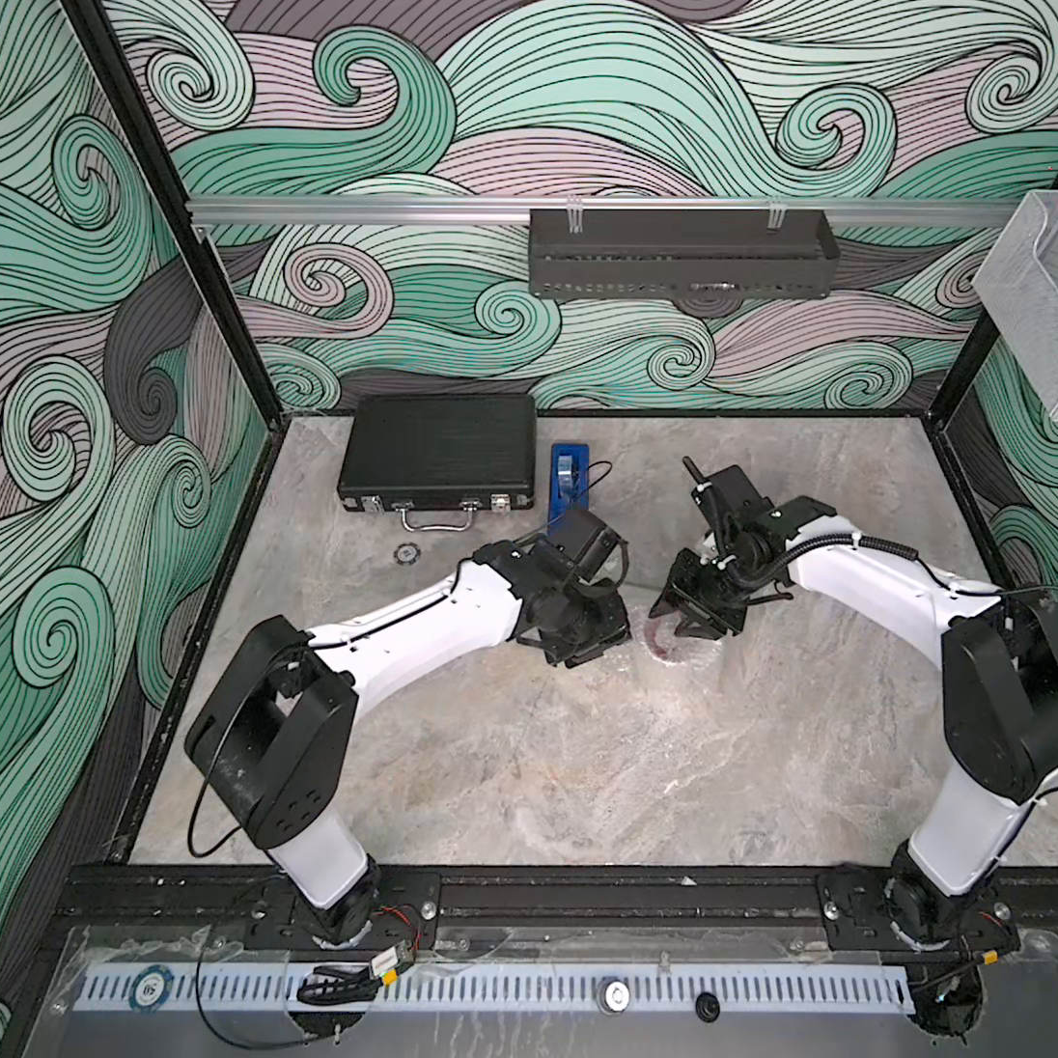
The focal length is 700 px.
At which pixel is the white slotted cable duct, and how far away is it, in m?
(409, 989), 0.711 m
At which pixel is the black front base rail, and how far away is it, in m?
(110, 907), 0.763 m
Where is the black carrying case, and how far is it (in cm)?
(393, 458), 110.1 cm
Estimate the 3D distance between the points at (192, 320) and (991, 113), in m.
1.121
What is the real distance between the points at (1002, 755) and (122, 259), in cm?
104.6
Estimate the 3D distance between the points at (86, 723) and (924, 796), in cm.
98.3
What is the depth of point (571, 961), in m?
0.728
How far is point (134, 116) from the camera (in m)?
0.862
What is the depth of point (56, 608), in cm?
76.9
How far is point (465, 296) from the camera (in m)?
1.109
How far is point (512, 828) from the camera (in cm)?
80.9
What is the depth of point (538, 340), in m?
1.174
